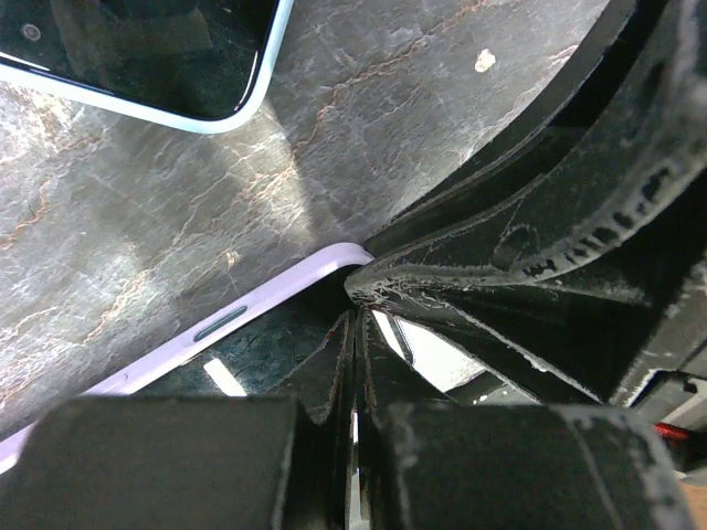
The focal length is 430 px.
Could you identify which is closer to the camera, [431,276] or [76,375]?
[431,276]

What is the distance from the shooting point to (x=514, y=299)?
0.098 meters

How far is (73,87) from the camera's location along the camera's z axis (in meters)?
0.086

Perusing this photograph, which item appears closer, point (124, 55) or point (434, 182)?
point (124, 55)

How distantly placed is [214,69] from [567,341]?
0.098 metres

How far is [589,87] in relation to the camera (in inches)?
2.84

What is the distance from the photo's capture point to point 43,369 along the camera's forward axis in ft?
0.418

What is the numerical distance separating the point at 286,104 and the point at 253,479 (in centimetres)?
10.4

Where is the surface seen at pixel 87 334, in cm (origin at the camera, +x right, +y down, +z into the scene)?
(-8.1, 2.0, 12.7)

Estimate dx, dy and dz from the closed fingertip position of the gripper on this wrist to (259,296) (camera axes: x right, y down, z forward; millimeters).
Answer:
(-31, -9, -10)

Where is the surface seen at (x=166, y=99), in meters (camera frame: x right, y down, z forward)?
(-0.042, -0.037, 0.094)

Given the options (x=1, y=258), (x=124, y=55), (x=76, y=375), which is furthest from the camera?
(x=76, y=375)

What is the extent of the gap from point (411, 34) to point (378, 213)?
54mm

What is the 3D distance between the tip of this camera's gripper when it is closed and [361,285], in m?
0.023

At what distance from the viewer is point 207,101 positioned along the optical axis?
0.321ft

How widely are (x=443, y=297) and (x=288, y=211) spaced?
0.178 feet

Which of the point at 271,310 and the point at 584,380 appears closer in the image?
the point at 584,380

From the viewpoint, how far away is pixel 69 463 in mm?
32

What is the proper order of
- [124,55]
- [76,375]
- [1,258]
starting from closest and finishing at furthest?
1. [124,55]
2. [1,258]
3. [76,375]

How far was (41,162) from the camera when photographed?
10.1 cm

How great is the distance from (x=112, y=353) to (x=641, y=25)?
0.495 ft

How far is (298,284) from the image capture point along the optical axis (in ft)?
0.456

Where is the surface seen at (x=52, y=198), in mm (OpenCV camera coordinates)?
(-76, -17, 105)

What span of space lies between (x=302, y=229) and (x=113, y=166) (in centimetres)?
5.4

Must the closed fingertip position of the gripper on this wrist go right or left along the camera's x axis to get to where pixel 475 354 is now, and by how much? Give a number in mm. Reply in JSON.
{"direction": "right", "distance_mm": 35}

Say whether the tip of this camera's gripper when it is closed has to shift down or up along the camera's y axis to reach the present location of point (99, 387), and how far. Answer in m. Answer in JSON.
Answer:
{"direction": "down", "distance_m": 0.019}

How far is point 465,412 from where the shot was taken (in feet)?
0.110
